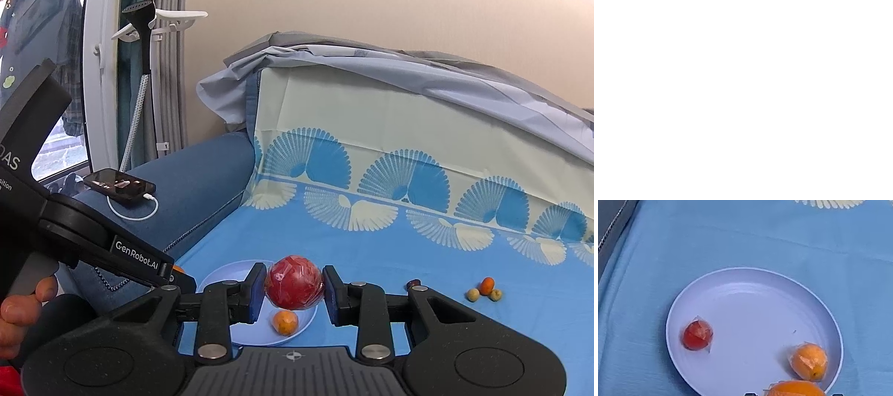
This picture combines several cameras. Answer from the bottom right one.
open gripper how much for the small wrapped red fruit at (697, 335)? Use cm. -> 3.6 centimetres
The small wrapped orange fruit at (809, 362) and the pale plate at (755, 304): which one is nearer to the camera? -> the small wrapped orange fruit
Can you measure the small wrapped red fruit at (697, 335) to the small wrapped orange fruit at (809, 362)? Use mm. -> 121 millimetres
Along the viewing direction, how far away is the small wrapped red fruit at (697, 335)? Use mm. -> 356 millimetres
